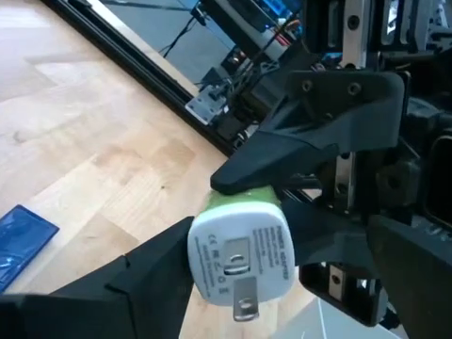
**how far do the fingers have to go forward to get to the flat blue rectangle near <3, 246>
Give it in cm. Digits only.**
7.7

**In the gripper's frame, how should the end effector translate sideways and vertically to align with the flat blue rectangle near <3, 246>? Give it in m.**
left: 0.180, then down: 0.060

